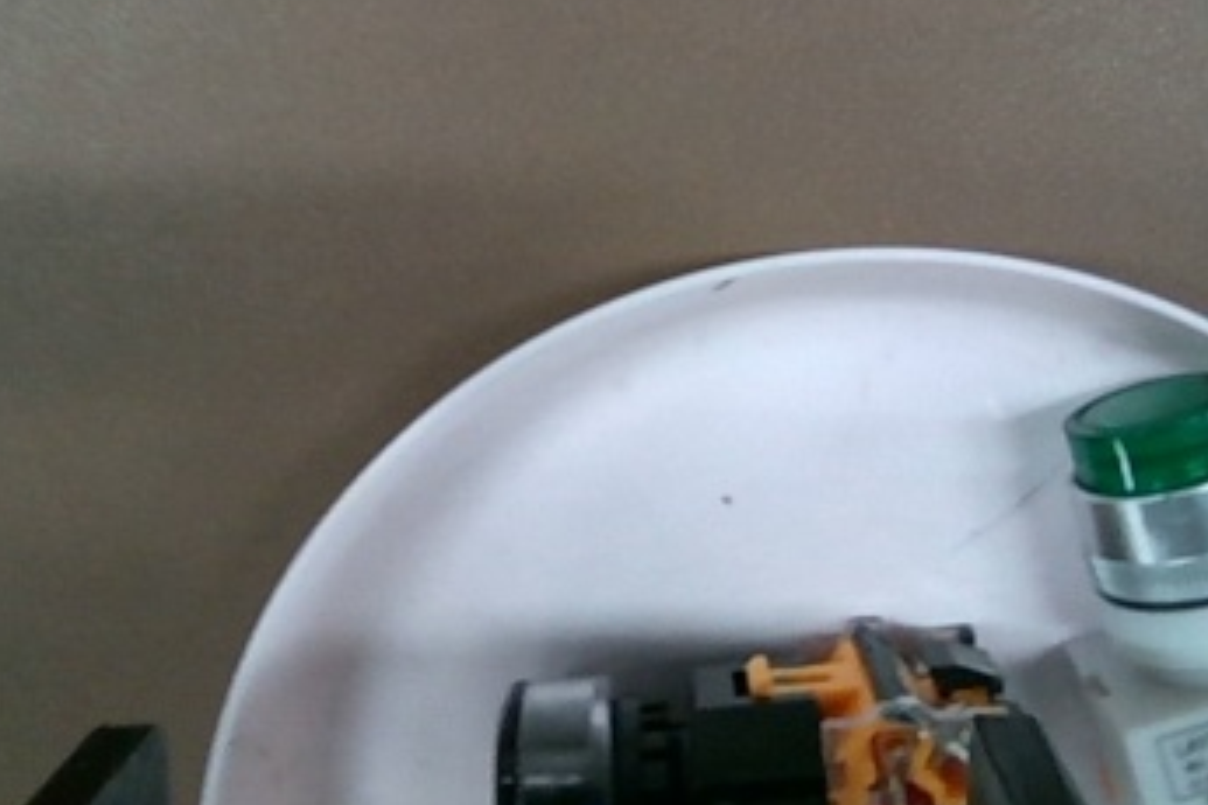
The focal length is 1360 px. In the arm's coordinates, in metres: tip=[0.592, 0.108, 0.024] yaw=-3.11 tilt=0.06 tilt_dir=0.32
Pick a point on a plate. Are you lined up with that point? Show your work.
Plate: pixel (758, 453)
Going straight down, the gripper lands at: (590, 696)
Offset right in the image ≈ 0.023 m
Offset up in the image ≈ 0.029 m
Image right, in the arm's axes = (cos(yaw), sin(yaw)) = (cos(-3.11), sin(-3.11)) = (-1.000, -0.032)
Image up, in the arm's axes = (-sin(yaw), cos(yaw)) = (0.032, -1.000)
Move = offset right × image right + offset up × image up = 0.023 × (-1.000, -0.032) + 0.029 × (0.032, -1.000) = (-0.022, -0.030) m
Target = tip + move = (0.592, 0.108) + (-0.022, -0.030) = (0.570, 0.078) m
Length of the move = √((-0.022)² + (-0.030)²) = 0.037 m
Lined up (within 0.02 m)? 0.037 ≥ 0.02, so no
